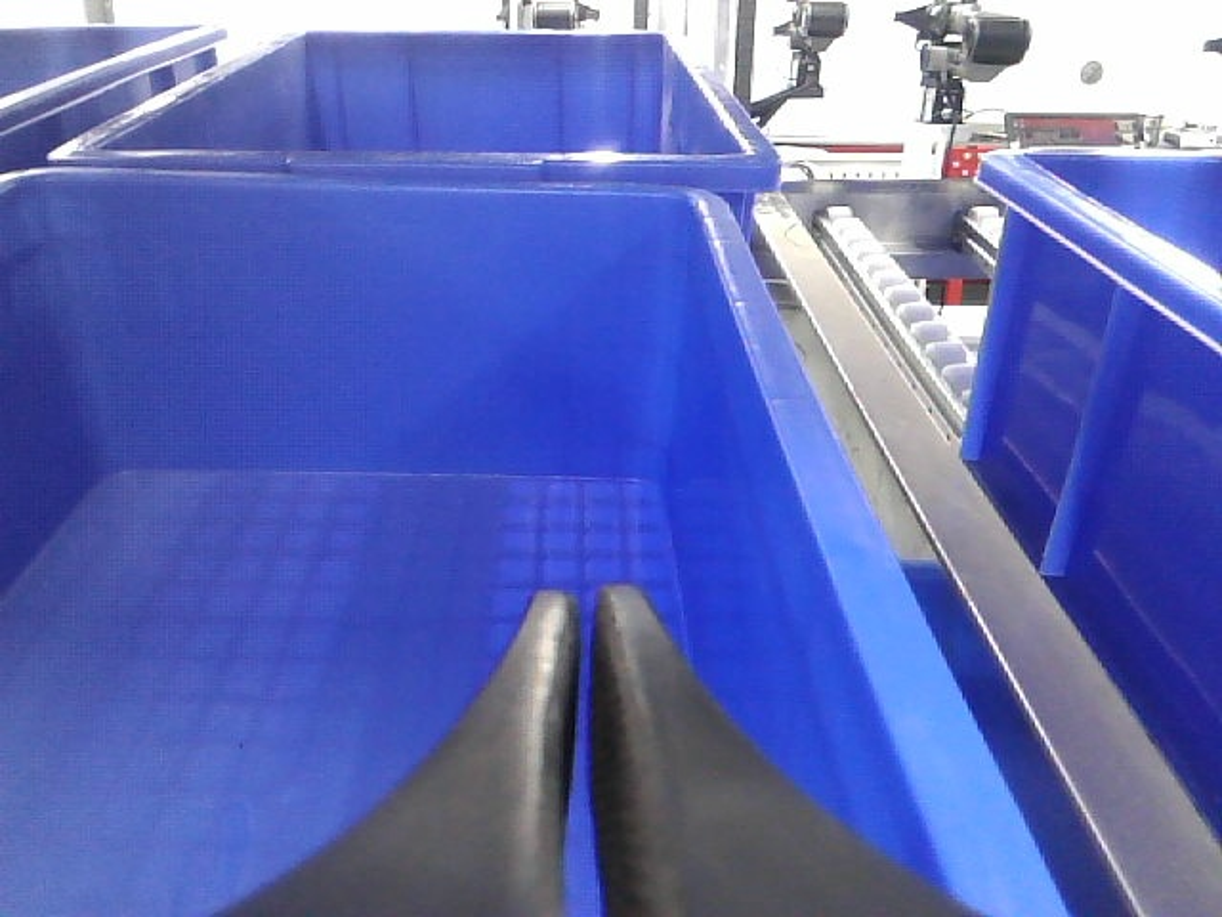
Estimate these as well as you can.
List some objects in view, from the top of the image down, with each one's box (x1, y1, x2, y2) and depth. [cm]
- blue plastic bin: [0, 27, 225, 170]; 62.2 cm
- blue plastic bin: [55, 32, 779, 225]; 88.9 cm
- blue plastic bin: [964, 151, 1222, 829]; 39.0 cm
- blue plastic bin: [0, 170, 1064, 915]; 49.5 cm
- metal roller conveyor: [815, 206, 976, 430]; 67.7 cm

